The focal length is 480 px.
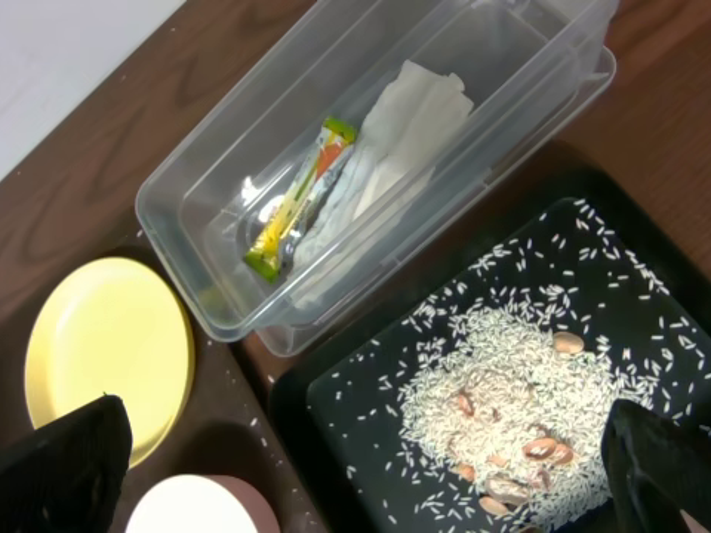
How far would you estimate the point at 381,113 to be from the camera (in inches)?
14.04

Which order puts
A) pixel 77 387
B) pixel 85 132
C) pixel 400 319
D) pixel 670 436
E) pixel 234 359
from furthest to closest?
pixel 85 132
pixel 77 387
pixel 234 359
pixel 400 319
pixel 670 436

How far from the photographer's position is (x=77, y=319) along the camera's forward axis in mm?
455

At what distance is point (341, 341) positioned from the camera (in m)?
0.362

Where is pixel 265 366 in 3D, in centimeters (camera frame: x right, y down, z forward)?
(-7.1, 8.0, 38.4)

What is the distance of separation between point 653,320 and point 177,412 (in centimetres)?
35.5

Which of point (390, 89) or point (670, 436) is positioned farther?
point (390, 89)

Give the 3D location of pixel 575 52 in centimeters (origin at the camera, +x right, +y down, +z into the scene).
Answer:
(12.5, -12.2, 27.0)

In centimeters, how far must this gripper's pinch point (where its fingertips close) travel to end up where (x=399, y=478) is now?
26.6

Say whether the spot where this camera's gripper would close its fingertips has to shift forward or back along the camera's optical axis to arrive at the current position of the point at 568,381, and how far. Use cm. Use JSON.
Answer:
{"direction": "forward", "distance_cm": 20.9}

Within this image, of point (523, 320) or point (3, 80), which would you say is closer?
point (523, 320)

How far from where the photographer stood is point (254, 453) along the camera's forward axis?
1.230 ft

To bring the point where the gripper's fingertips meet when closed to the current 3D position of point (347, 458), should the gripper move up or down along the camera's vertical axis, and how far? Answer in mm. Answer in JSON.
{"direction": "down", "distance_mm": 105}

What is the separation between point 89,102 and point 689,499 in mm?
585

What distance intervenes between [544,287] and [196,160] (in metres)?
0.252

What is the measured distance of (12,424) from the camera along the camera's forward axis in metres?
0.469

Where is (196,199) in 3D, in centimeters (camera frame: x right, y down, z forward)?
(-11.8, -5.0, 35.7)

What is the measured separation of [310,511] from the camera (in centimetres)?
35.3

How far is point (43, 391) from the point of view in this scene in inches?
17.54

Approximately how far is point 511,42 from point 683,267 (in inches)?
7.73

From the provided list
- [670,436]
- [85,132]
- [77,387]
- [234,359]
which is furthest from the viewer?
[85,132]

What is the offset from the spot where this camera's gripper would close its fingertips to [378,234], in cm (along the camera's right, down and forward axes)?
(1.4, -5.5, 21.9)

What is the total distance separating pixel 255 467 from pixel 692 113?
395 mm

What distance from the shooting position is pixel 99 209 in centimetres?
47.7

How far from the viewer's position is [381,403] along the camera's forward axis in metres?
0.347

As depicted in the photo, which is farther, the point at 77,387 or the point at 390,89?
the point at 77,387

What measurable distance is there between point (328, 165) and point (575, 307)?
0.659 feet
